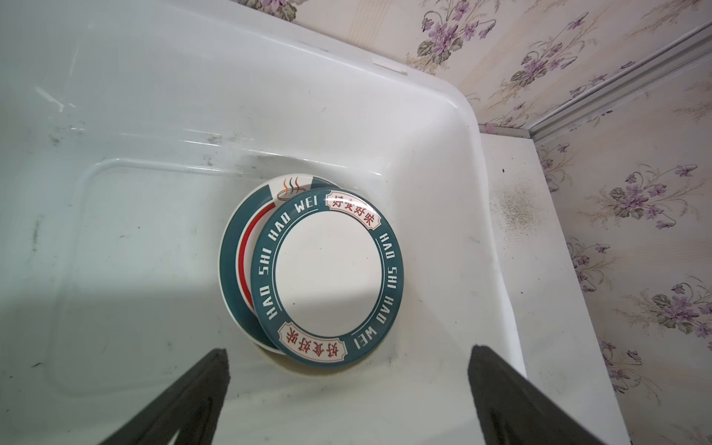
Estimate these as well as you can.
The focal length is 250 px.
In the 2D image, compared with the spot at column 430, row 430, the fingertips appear higher.
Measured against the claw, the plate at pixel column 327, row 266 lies left.
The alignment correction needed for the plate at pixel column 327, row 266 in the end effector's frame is 0.029 m left and 0.092 m down.
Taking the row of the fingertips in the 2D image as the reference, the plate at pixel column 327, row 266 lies above it.
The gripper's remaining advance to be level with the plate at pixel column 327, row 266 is 0.179 m.
